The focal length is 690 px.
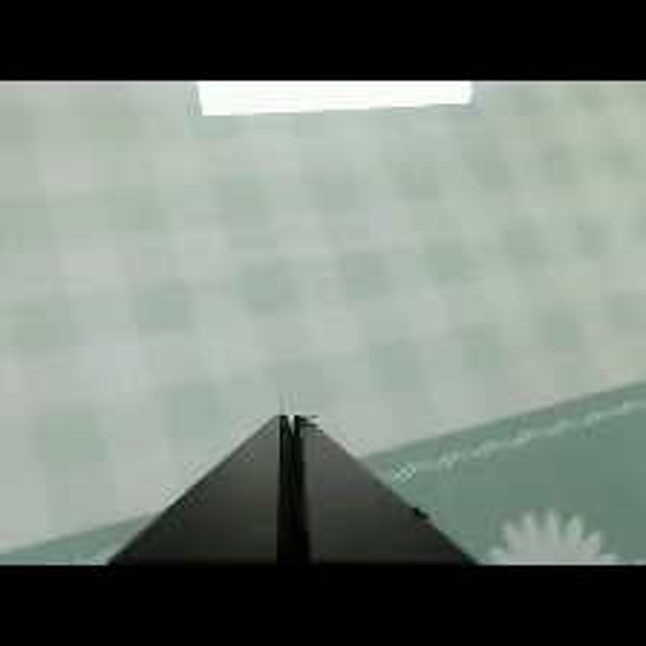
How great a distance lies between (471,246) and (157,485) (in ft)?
1.05

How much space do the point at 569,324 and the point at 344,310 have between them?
0.20 m

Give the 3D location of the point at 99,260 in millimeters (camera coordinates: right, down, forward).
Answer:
(-137, -50, 470)

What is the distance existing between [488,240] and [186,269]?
0.26 metres

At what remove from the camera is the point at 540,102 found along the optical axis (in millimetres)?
632

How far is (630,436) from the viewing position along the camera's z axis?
55.6 cm

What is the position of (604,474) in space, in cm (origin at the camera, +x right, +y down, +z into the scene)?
(23.4, 10.8, 53.5)

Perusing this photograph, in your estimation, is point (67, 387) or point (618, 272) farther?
point (618, 272)

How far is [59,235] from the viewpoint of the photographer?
1.525 ft

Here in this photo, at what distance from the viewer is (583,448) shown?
53.8 centimetres

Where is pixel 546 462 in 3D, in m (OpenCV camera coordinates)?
(0.185, 0.097, 0.522)

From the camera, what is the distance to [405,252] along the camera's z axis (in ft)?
1.81

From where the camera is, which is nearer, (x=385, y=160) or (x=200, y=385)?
(x=200, y=385)

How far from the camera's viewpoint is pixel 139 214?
19.27 inches

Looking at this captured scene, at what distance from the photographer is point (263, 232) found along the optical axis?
51.8 cm

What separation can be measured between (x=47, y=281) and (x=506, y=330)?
34.7 cm

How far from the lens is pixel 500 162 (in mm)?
616

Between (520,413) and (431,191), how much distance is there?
0.647ft

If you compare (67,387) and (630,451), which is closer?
(67,387)

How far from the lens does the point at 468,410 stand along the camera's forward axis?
20.39 inches

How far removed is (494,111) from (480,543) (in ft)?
1.22
